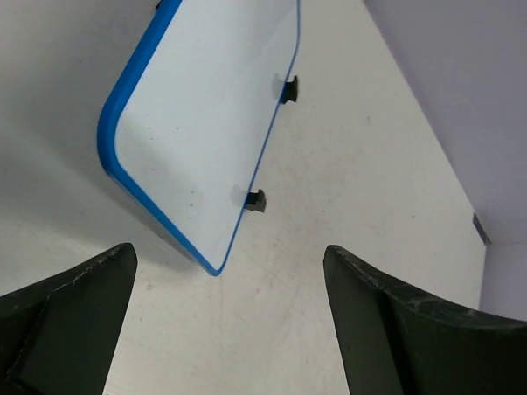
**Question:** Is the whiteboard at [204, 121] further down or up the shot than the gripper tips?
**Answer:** up

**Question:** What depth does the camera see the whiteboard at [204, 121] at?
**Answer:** 8.1 inches

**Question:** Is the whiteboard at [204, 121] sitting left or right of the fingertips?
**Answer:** left

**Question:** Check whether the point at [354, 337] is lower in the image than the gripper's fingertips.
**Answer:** yes

